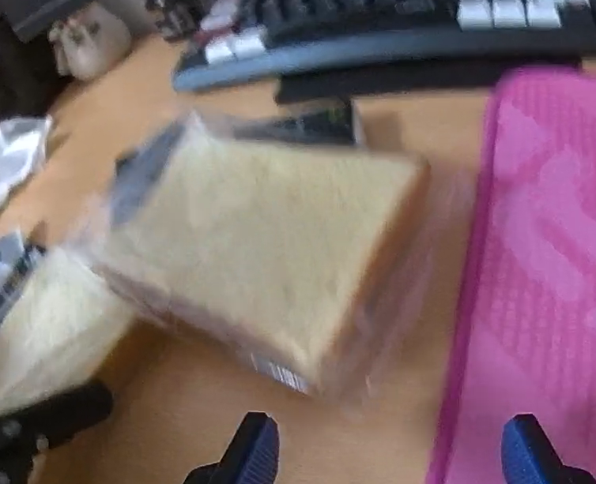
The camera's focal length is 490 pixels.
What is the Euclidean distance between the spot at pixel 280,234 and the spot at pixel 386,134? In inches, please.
4 in.

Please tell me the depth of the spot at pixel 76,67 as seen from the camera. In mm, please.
442 mm.

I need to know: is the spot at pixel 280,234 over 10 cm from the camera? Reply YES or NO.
YES.

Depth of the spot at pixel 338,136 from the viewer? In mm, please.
212 mm.

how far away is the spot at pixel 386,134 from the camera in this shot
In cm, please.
23 cm.

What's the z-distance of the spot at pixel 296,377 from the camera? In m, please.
0.14 m.

